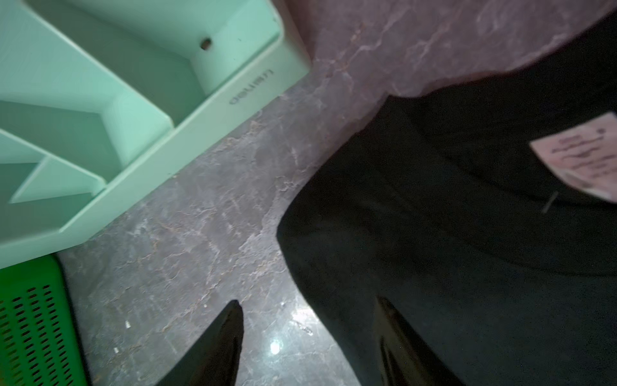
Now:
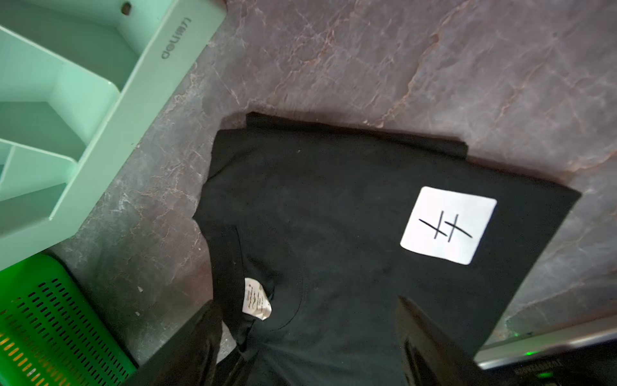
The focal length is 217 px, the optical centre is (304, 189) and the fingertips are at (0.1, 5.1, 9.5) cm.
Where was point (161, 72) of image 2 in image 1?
[223, 114]
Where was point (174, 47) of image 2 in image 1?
[246, 95]
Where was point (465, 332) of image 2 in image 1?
out of view
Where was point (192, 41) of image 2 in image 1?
[265, 92]
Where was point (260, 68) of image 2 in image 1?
[332, 134]
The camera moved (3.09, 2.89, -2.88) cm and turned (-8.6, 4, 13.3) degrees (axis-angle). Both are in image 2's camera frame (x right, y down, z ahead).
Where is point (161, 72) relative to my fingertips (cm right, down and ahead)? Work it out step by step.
In image 1: (223, 114)
Lens distortion: small, but non-square pixels can throw off triangulation
Depth ≈ 15.3 cm
Right of the camera ≈ -10.2 cm
Down from the camera ≈ -7.7 cm
Offset = (right, down, depth) − fingertips = (-10.2, -7.7, 15.3) − (0.1, 5.1, 9.5) = (-10.3, -12.8, 5.8) cm
Between the fingers? no
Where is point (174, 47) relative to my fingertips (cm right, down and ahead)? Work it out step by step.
In image 1: (246, 95)
Lens distortion: small
With the camera's turn undone = (246, 95) rotated by (8.6, -4, -13.3) degrees = (198, 71)
Parallax in x = 198 − 174 = 24 px
Pixels from centre = 198 − 304 = -106 px
Depth = (focal length × move right − pixels from centre × move ahead) ÷ parallax = (217 × 3.09 − (-106) × (-2.88)) ÷ 24 = (670.53 − 305.28) ÷ 24 = 365.25 ÷ 24 = 15.2 cm
Right of the camera ≈ -9.1 cm
Down from the camera ≈ -9.3 cm
Offset = (right, down, depth) − fingertips = (-9.1, -9.3, 15.2) − (0.1, 5.1, 9.5) = (-9.2, -14.4, 5.7) cm
Between the fingers? no
